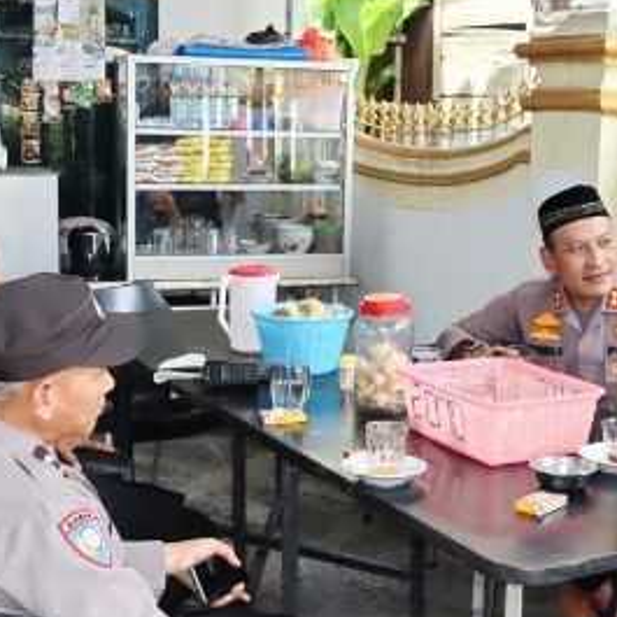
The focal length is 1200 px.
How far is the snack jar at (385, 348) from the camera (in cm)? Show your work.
Edges: (381, 292), (381, 417)
Actual size: about 29.6 cm
Size in pixels = 417 - 292 = 125 px
Distance = focal length * actual size / size in pixels = 1200 * 29.6 / 125 = 284.2 cm
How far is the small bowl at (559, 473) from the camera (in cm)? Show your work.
Edges: (534, 474), (596, 470)
Actual size: about 11.9 cm
Size in pixels = sqrt((596 - 534)^2 + (474 - 470)^2) = 62 px
Distance = focal length * actual size / size in pixels = 1200 * 11.9 / 62 = 230.3 cm
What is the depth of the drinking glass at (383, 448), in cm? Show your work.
Edges: (386, 419), (386, 477)
Actual size: about 11.4 cm
Size in pixels = 477 - 419 = 58 px
Distance = focal length * actual size / size in pixels = 1200 * 11.4 / 58 = 235.9 cm
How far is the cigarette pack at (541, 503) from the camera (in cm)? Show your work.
Edges: (516, 514), (567, 494)
Actual size: about 9.9 cm
Size in pixels = sqrt((567 - 516)^2 + (514 - 494)^2) = 55 px
Distance = focal length * actual size / size in pixels = 1200 * 9.9 / 55 = 216.0 cm
